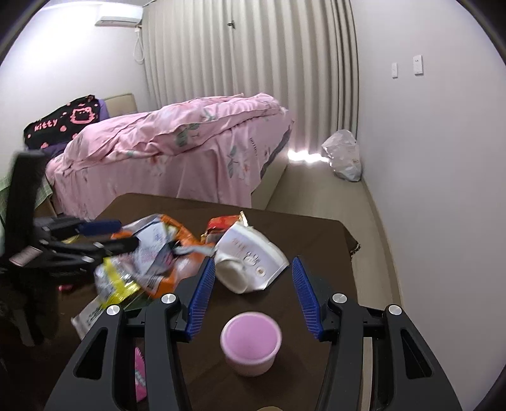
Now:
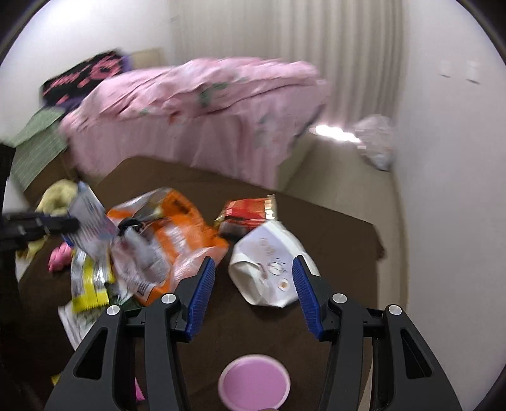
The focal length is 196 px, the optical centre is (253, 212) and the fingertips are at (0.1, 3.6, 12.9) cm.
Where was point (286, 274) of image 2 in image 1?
[260, 263]
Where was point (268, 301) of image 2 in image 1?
[252, 287]
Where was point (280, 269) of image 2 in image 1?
[254, 260]
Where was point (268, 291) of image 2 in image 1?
[251, 279]
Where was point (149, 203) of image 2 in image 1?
[146, 224]
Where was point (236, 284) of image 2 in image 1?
[222, 278]
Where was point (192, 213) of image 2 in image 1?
[182, 230]
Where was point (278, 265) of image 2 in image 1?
[252, 257]
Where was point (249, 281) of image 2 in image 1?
[234, 275]
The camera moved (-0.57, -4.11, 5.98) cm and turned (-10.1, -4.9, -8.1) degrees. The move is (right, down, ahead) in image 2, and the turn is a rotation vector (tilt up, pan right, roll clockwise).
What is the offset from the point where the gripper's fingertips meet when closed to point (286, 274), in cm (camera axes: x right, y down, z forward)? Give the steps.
Same point in image 1: (260, 263)
Lens distortion: small
With the camera's turn undone = (260, 263) rotated by (10.1, 4.9, 8.1) degrees = (272, 229)
Shift in y = 229 - 274 = -45 px
Pixels from centre = 229 - 212 = 17 px
Depth = (focal length * move down - pixels from centre * move ahead) / shift = (196 * (-4.11) - 17 * 5.98) / (-45) = (-805.56 - 101.66) / (-45) = -907.22 / (-45) = 20.2 cm
Right of the camera: about 3.6 cm
Down from the camera: about 6.7 cm
Offset = (right, down, depth) - fingertips = (3.6, 6.7, 20.2) - (0.1, 3.6, 12.9) = (3.5, 3.1, 7.3) cm
Between the fingers? no
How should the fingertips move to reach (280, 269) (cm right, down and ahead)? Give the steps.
Same point in image 1: (254, 260)
Lens distortion: small
With the camera's turn undone = (254, 260) rotated by (10.1, 4.9, 8.1) degrees = (266, 226)
Shift in y = 226 - 269 = -43 px
Pixels from centre = 226 - 212 = 14 px
Depth = (focal length * move down - pixels from centre * move ahead) / shift = (196 * (-4.11) - 14 * 5.98) / (-43) = (-805.56 - 83.72) / (-43) = -889.28 / (-43) = 20.7 cm
Right of the camera: about 2.9 cm
Down from the camera: about 6.2 cm
Offset = (right, down, depth) - fingertips = (2.9, 6.2, 20.7) - (0.1, 3.6, 12.9) = (2.8, 2.6, 7.8) cm
Between the fingers? no
